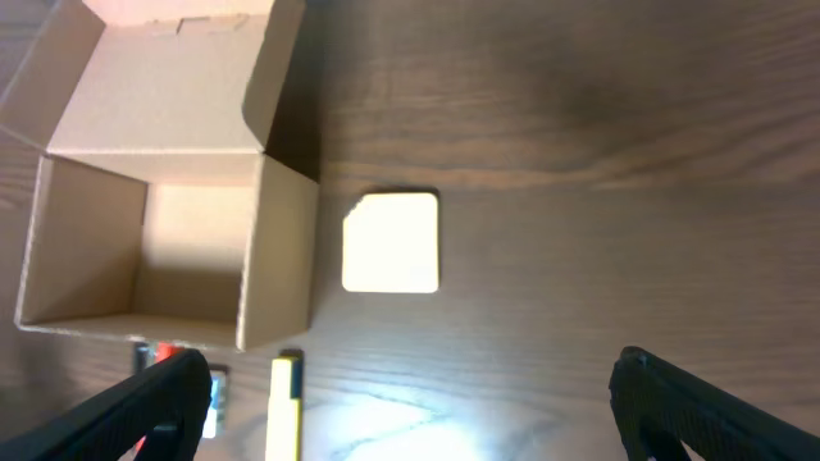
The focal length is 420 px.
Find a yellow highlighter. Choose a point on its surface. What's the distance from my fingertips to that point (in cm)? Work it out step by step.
Where the fingertips would meet: pixel (405, 381), depth ~ 9.5 cm
Yellow highlighter: pixel (286, 398), depth ~ 35.8 cm
Ahead = object depth - fingertip depth = 35.8 - 9.5 = 26.3 cm
Right of the fingertips ~ -10.3 cm
Down from the fingertips ~ 11.2 cm
Distance = sqrt(ahead**2 + right**2 + down**2) = sqrt(26.3**2 + (-10.3)**2 + 11.2**2) = 30.4 cm
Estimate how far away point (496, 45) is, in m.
0.36
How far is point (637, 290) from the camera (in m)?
0.32
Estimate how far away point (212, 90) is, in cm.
31.0
